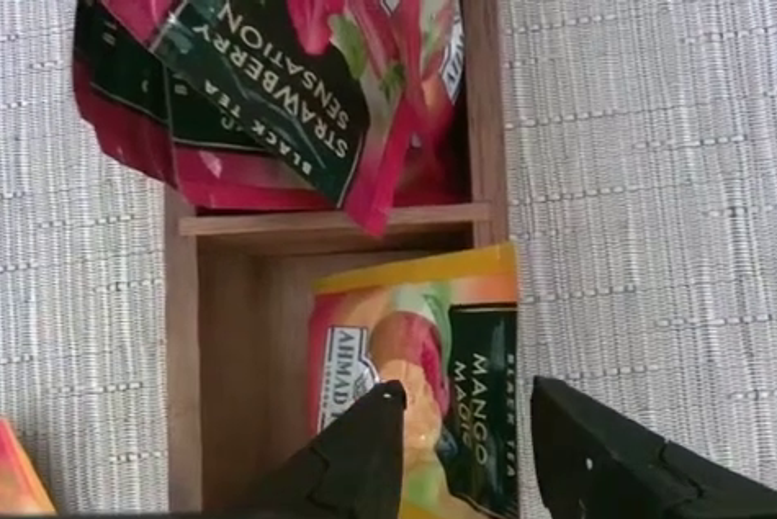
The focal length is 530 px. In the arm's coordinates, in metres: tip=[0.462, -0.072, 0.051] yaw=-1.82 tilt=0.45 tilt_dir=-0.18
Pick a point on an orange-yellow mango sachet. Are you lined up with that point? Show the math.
Orange-yellow mango sachet: at (434, 385)
Going straight down, the gripper lands at: (462, 392)
Offset right in the picture ≈ -0.006 m
Offset up in the picture ≈ 0.000 m
Picture right, in the arm's axes = (cos(yaw), sin(yaw)) = (cos(-1.82), sin(-1.82)) = (-0.247, -0.969)
Picture up, in the arm's axes = (-sin(yaw), cos(yaw)) = (0.969, -0.247)
Move = offset right · picture right + offset up · picture up = -0.006 · (-0.247, -0.969) + 0.000 · (0.969, -0.247) = (0.001, 0.006) m
Goal = tip + move = (0.462, -0.072) + (0.001, 0.006) = (0.463, -0.066) m
Length of the move = √(0.001² + 0.006²) = 0.006 m
Lined up (within 0.02 m)? 0.006 < 0.02, so yes
